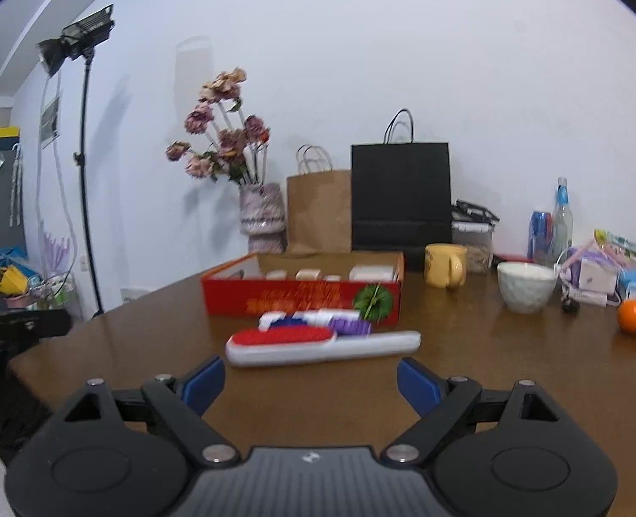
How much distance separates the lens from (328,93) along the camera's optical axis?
85.5 cm

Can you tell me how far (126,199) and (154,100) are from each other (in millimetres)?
469

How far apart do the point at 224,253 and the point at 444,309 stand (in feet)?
2.691

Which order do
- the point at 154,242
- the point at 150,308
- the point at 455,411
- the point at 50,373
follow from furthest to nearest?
the point at 154,242 → the point at 150,308 → the point at 50,373 → the point at 455,411

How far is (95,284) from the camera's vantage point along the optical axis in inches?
35.71

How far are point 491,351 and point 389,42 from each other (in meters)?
0.870

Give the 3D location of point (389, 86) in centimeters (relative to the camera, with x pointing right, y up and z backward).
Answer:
(20.4, 50.0, -79.3)

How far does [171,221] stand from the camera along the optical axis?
3.793ft

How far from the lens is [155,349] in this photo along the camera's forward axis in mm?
397

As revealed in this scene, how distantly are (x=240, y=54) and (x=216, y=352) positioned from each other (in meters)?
1.012

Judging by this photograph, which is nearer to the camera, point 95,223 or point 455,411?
point 455,411

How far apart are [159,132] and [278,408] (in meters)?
1.223

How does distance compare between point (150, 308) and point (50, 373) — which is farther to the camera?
point (150, 308)

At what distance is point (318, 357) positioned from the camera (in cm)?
34.7

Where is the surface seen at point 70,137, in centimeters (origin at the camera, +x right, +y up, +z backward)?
(-148.6, 78.2, -134.7)

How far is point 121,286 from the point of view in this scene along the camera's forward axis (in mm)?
1364

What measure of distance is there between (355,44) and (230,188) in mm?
635

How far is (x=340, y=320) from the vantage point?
0.394 meters

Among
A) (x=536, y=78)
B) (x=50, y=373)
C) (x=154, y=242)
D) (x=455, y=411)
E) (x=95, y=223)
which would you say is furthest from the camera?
(x=95, y=223)

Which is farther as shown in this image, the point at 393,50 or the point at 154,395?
the point at 393,50

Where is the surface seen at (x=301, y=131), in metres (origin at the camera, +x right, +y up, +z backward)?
(-0.050, 0.392, -0.911)

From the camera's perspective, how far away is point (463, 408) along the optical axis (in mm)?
70

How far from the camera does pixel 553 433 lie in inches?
1.90
